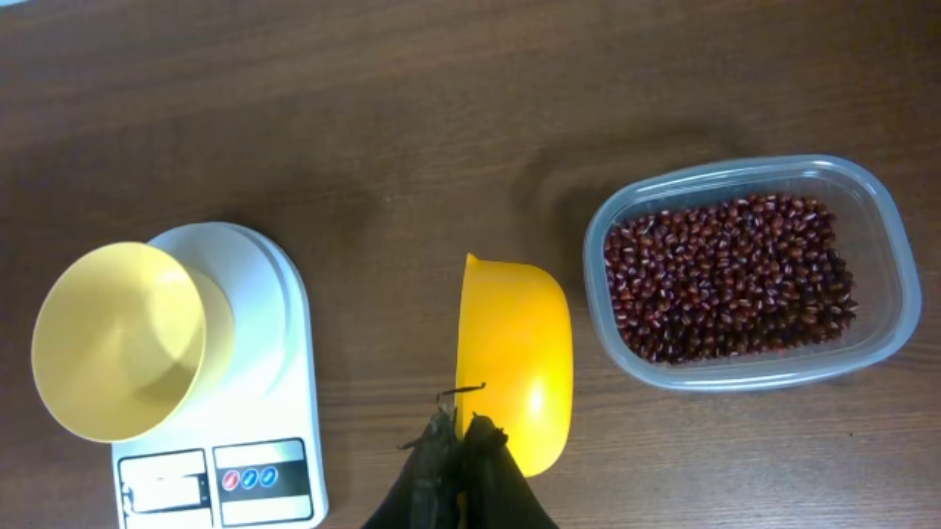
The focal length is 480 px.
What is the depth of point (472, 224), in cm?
35.6
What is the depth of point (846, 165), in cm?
25.3
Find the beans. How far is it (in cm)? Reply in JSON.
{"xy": [728, 272], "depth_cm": 28.5}
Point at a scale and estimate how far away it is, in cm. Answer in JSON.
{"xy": [287, 346], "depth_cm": 32.8}
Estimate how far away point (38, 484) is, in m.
0.37
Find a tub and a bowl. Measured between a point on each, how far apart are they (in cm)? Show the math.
Tub: at (882, 221), depth ≈ 24.8 cm
Bowl: at (119, 341), depth ≈ 33.1 cm
Gap across the image ≈ 46.8 cm
Depth gap = 33.1 - 24.8 = 8.3 cm
Straight-line distance = √(gap across the image² + depth gap²) = √(46.8² + 8.3²) = 47.5 cm
